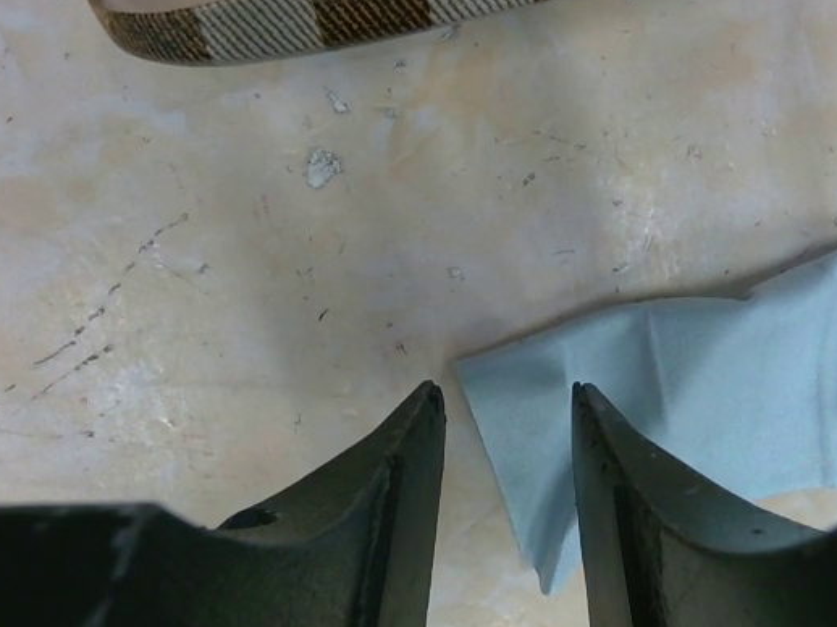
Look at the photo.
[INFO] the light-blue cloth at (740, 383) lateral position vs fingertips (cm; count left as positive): -6.0
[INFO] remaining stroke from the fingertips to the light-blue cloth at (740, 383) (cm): 1.0
